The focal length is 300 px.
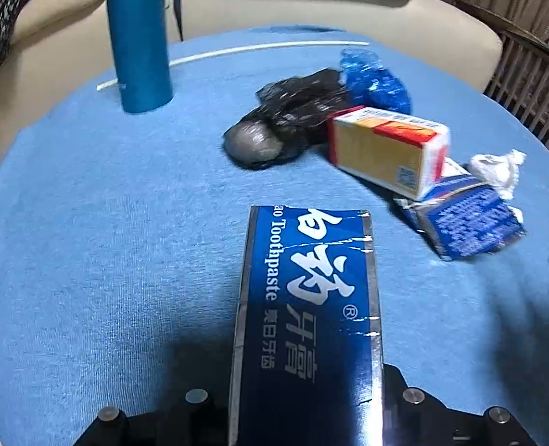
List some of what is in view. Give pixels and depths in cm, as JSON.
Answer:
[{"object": "dark blue toothpaste box", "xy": [309, 344], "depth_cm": 7.0}]

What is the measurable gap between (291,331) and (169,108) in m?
0.302

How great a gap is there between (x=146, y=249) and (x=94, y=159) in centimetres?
13.6

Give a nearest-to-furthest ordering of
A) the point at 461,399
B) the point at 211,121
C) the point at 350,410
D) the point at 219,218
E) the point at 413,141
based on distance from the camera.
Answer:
the point at 350,410, the point at 461,399, the point at 413,141, the point at 219,218, the point at 211,121

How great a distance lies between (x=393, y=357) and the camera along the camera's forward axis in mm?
136

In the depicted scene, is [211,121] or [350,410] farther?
[211,121]

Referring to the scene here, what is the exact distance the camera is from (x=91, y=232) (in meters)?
0.183

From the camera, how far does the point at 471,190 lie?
0.573 feet

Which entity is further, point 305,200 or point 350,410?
point 305,200

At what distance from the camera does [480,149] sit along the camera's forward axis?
299 mm

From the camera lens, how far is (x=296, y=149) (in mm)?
226

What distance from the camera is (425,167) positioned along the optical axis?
0.171m

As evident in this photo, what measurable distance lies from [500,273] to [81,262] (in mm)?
302

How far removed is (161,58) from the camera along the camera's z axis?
0.273 m

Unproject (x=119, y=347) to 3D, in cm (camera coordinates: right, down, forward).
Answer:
(-8.5, 6.3, 13.3)

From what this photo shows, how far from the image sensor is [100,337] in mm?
135

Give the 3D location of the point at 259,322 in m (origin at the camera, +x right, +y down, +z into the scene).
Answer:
(-0.004, 0.026, 0.075)

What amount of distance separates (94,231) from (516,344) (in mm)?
304
